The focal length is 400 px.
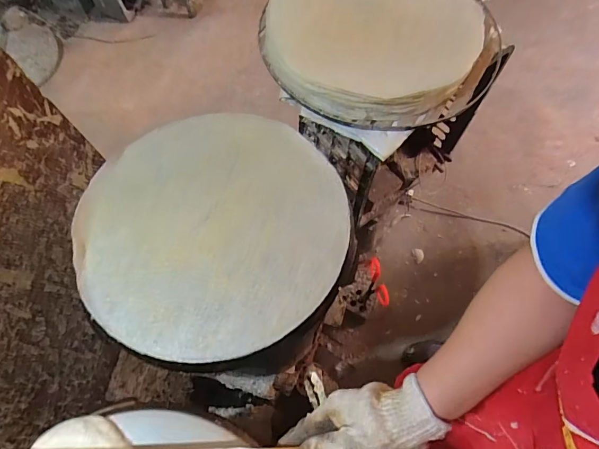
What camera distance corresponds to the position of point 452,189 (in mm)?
1651

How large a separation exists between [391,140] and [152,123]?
1.455 m

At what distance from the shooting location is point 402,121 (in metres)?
0.730

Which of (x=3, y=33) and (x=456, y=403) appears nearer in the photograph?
(x=456, y=403)

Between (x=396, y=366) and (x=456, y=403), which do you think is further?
(x=396, y=366)

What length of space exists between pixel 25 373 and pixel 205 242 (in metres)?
0.455

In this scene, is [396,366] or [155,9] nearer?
[396,366]

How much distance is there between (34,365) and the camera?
0.735 meters

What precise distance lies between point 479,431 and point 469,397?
0.156m

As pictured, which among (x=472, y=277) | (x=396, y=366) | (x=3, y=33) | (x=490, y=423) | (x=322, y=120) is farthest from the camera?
(x=3, y=33)

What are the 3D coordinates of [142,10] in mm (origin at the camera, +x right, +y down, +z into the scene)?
(-881, -1203, 2270)

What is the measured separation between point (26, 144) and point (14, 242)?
18.2cm

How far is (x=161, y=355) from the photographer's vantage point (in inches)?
19.61

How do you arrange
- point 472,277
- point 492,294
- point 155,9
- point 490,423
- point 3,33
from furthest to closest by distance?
point 155,9 > point 3,33 > point 472,277 > point 490,423 > point 492,294

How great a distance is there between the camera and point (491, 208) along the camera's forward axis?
1590 millimetres

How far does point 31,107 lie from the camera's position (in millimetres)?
751

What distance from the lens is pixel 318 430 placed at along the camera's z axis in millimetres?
416

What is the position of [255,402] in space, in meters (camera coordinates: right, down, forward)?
(-0.109, 0.437, 0.989)

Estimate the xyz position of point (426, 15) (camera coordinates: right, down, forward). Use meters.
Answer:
(0.249, -0.410, 0.792)

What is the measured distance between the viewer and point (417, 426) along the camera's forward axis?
0.374 meters

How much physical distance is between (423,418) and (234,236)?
1.068 feet

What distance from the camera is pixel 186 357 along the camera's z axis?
0.496 metres

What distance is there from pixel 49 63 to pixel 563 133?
244.1 cm
